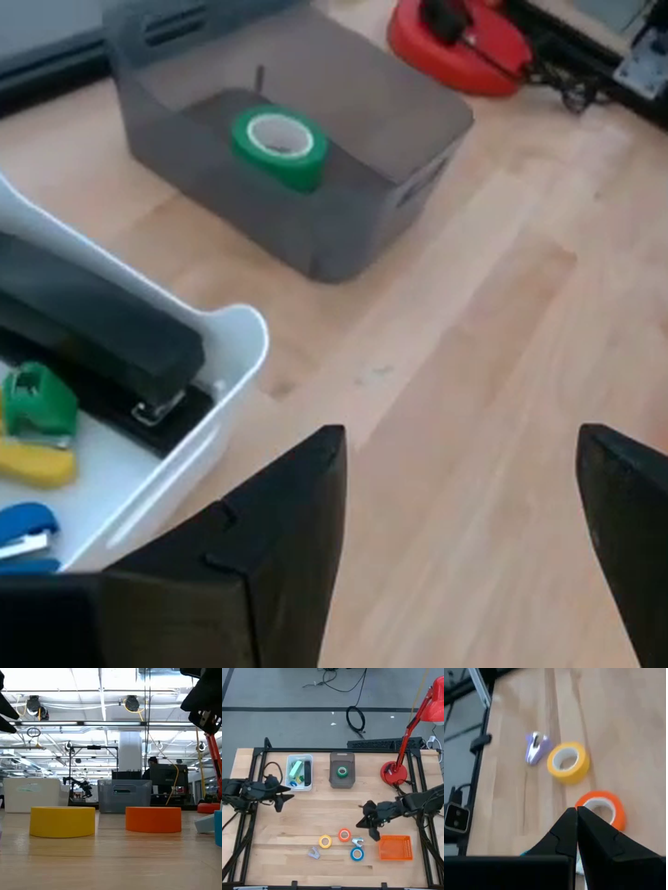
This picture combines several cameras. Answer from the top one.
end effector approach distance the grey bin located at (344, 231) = 23.7 cm
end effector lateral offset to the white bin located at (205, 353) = left by 9.5 cm
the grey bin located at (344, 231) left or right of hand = left
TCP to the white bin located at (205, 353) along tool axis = 14.1 cm
